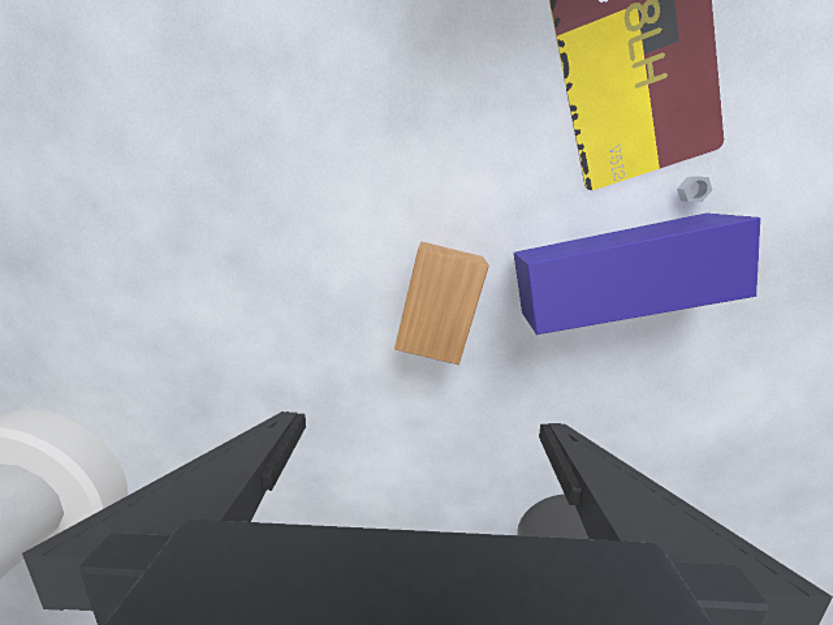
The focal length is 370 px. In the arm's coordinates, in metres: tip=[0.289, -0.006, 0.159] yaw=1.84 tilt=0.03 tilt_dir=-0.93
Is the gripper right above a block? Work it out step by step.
Block: pixel (440, 302)
Spot straight below the gripper: (428, 337)
Offset right in the image ≈ 0.004 m
Offset up in the image ≈ 0.015 m
Image right, in the arm's axes = (cos(yaw), sin(yaw)) = (cos(1.84), sin(1.84)) = (-0.266, 0.964)
Image up, in the arm's axes = (-sin(yaw), cos(yaw)) = (-0.964, -0.266)
Move = offset right * image right + offset up * image up = 0.004 * (-0.266, 0.964) + 0.015 * (-0.964, -0.266) = (-0.016, 0.000) m
Target = tip + move = (0.289, -0.006) + (-0.016, 0.000) = (0.273, -0.006) m
Distance to move = sqrt((-0.016)^2 + 0.000^2) = 0.016 m
Lined up (within 0.02 m)? 0.016 < 0.02, so yes
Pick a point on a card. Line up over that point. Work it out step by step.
Card: pixel (639, 83)
Spot straight below the gripper: (428, 337)
Offset right in the image ≈ 0.076 m
Offset up in the image ≈ 0.099 m
Image right, in the arm's axes = (cos(yaw), sin(yaw)) = (cos(1.84), sin(1.84)) = (-0.266, 0.964)
Image up, in the arm's axes = (-sin(yaw), cos(yaw)) = (-0.964, -0.266)
Move = offset right * image right + offset up * image up = 0.076 * (-0.266, 0.964) + 0.099 * (-0.964, -0.266) = (-0.116, 0.047) m
Target = tip + move = (0.289, -0.006) + (-0.116, 0.047) = (0.173, 0.041) m
Distance to move = sqrt((-0.116)^2 + 0.047^2) = 0.125 m
Lined up before moving (within 0.02 m)? 0.125 >= 0.02, so no
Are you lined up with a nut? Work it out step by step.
Nut: pixel (702, 192)
Spot straight below the gripper: (428, 337)
Offset right in the image ≈ 0.108 m
Offset up in the image ≈ 0.061 m
Image right, in the arm's axes = (cos(yaw), sin(yaw)) = (cos(1.84), sin(1.84)) = (-0.266, 0.964)
Image up, in the arm's axes = (-sin(yaw), cos(yaw)) = (-0.964, -0.266)
Move = offset right * image right + offset up * image up = 0.108 * (-0.266, 0.964) + 0.061 * (-0.964, -0.266) = (-0.088, 0.088) m
Target = tip + move = (0.289, -0.006) + (-0.088, 0.088) = (0.201, 0.082) m
Distance to move = sqrt((-0.088)^2 + 0.088^2) = 0.124 m
Lined up (within 0.02 m)? 0.124 >= 0.02, so no
